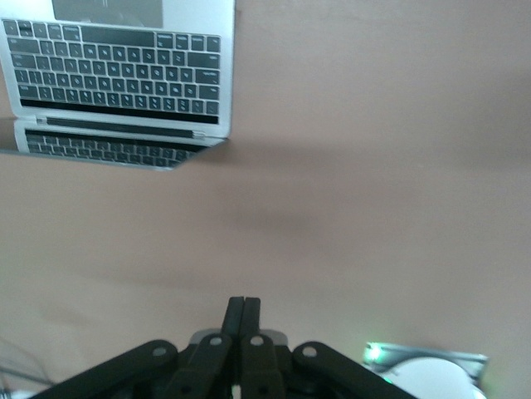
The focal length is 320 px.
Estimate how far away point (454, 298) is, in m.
0.489
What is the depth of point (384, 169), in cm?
42.4
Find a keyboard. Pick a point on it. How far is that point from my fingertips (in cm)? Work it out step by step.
Where the fingertips would meet: pixel (246, 317), depth ≈ 16.4 cm
Keyboard: pixel (114, 71), depth ≈ 40.1 cm
Ahead = object depth - fingertip depth = 40.1 - 16.4 = 23.7 cm
Right of the fingertips ≈ -18.1 cm
Down from the fingertips ≈ -22.3 cm
Straight-line distance = √(ahead² + right² + down²) = √(23.7² + (-18.1)² + (-22.3)²) = 37.2 cm
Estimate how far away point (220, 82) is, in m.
0.395
